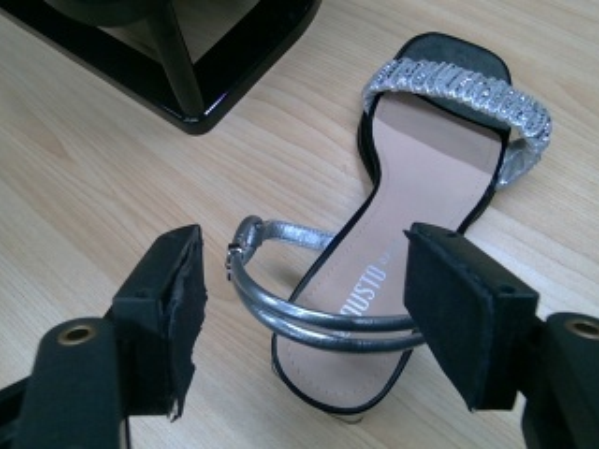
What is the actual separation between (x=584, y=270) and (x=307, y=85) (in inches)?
7.68

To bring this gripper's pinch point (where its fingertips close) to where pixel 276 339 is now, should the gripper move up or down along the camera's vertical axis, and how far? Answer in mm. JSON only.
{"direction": "down", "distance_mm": 39}

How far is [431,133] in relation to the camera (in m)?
0.24

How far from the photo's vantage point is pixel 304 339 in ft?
0.42

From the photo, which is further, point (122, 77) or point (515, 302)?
point (122, 77)

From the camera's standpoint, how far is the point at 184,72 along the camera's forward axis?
225mm

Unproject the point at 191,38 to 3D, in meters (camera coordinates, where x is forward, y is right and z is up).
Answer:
(0.298, -0.081, 0.139)

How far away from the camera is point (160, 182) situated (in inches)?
9.88

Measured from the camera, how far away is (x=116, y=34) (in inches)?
11.85

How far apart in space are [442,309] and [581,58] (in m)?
0.28

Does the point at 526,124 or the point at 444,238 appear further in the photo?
the point at 526,124

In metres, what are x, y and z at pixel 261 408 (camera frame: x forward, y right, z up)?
(0.198, -0.019, -0.090)

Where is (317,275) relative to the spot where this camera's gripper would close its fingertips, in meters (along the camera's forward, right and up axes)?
(0.064, 0.006, -0.016)

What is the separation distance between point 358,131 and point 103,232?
16.7 centimetres

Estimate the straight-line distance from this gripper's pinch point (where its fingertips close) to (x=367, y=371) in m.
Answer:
0.07

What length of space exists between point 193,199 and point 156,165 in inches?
1.46

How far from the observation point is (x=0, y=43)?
30.6 cm

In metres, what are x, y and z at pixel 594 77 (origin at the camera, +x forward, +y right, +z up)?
(0.272, 0.188, 0.094)

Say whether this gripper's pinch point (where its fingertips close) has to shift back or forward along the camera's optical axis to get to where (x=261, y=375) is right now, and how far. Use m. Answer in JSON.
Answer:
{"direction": "forward", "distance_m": 0.091}

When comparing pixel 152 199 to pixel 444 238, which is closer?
pixel 444 238

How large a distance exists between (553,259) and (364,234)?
112 mm

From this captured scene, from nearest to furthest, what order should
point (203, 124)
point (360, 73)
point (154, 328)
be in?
1. point (154, 328)
2. point (203, 124)
3. point (360, 73)

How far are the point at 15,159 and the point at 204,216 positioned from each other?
14.2 cm

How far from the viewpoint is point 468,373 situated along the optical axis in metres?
0.08

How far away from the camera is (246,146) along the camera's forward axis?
0.26 metres

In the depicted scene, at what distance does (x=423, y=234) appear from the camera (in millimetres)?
98

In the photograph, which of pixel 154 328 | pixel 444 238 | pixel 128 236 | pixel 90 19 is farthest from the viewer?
pixel 128 236
